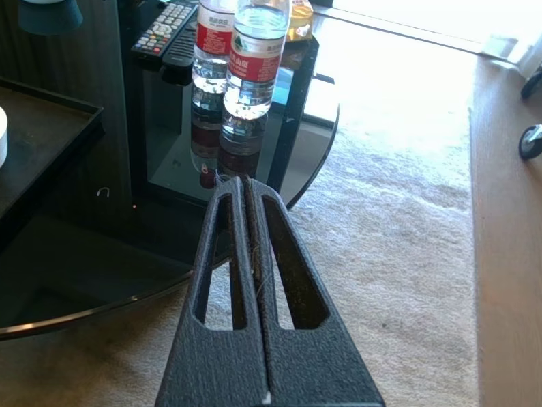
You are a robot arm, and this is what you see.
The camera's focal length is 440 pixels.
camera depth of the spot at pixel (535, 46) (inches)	66.8
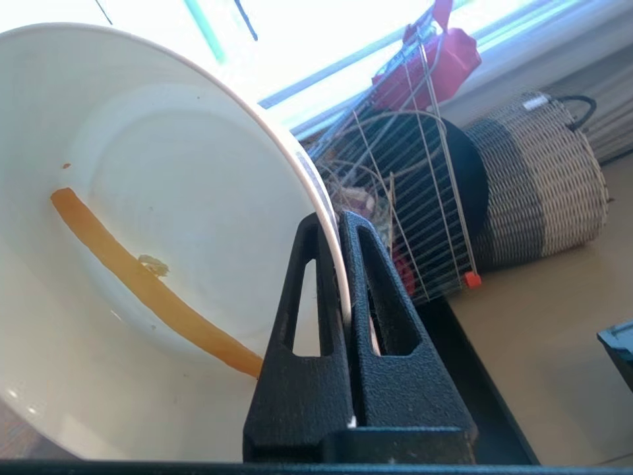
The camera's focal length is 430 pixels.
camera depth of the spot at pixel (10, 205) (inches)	5.6
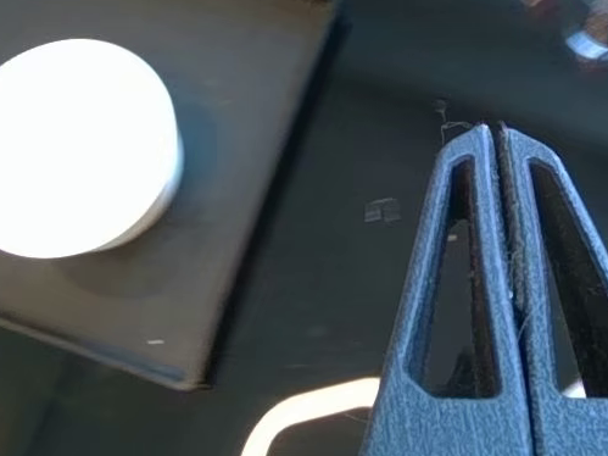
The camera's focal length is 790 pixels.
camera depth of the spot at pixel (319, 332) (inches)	17.7
